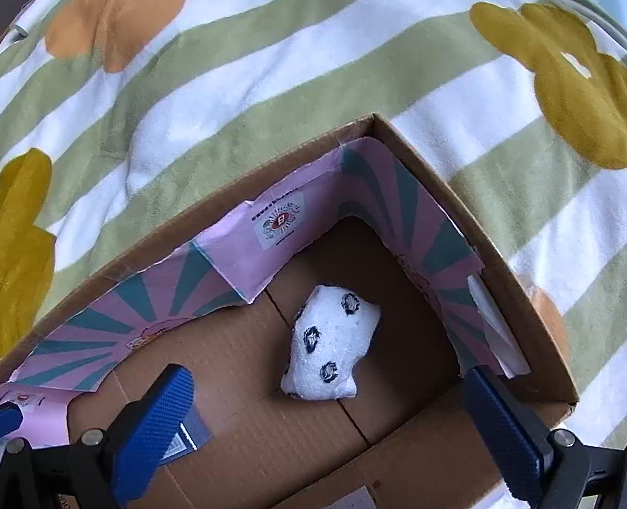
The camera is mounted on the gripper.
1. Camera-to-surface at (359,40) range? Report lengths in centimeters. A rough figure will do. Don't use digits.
Twenty-five centimetres.
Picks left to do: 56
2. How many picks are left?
There are 56 picks left to do.
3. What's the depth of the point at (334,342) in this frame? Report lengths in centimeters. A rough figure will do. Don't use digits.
Seventeen centimetres.
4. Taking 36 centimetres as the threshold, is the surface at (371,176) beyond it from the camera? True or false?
False.
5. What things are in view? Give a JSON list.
["cardboard box", "patterned paper lining", "small spotted object", "gripper fingers", "striped floral fabric"]
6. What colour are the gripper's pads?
The gripper's pads are blue.
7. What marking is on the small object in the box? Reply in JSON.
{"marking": "dark spots"}
